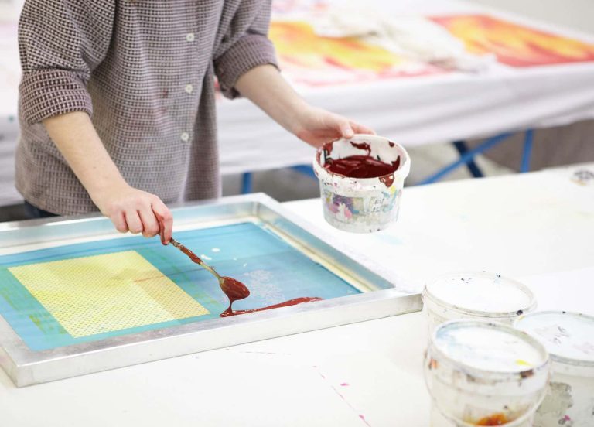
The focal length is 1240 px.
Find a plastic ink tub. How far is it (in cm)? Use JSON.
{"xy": [476, 298], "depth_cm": 155.1}
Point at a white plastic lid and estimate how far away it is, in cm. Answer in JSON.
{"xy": [488, 346], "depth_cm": 135.2}
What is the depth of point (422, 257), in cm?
187.3
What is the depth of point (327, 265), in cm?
180.7
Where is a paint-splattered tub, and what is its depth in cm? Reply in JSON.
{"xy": [484, 374], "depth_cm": 128.7}
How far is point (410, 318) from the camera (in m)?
1.670
